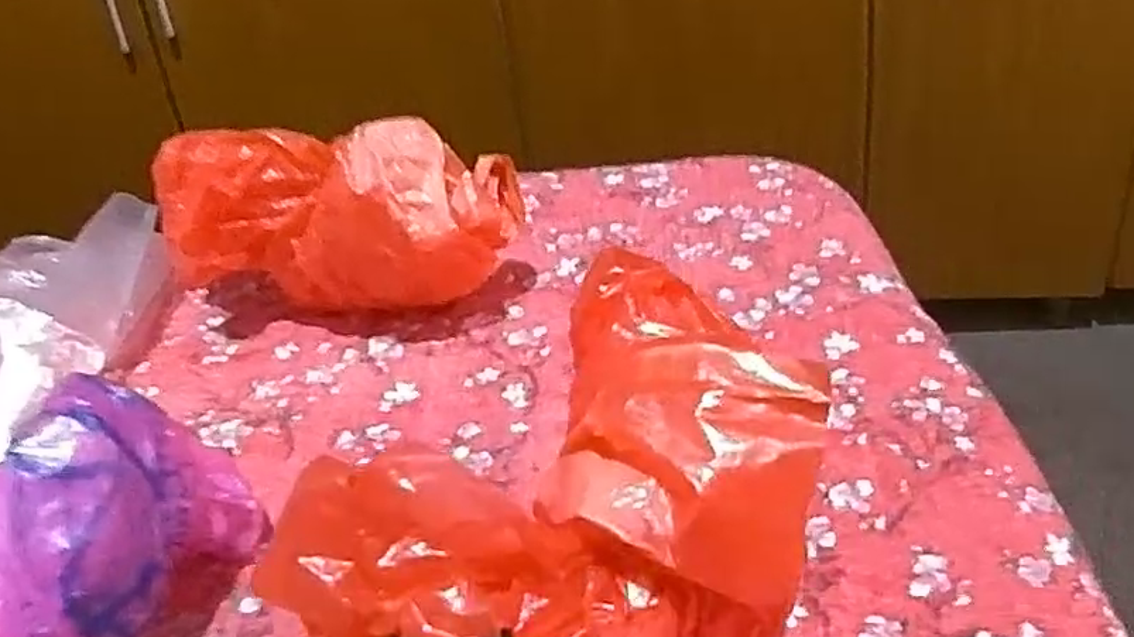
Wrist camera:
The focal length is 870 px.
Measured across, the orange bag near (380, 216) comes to 5.3cm.
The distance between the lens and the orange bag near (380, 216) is 24.4cm.
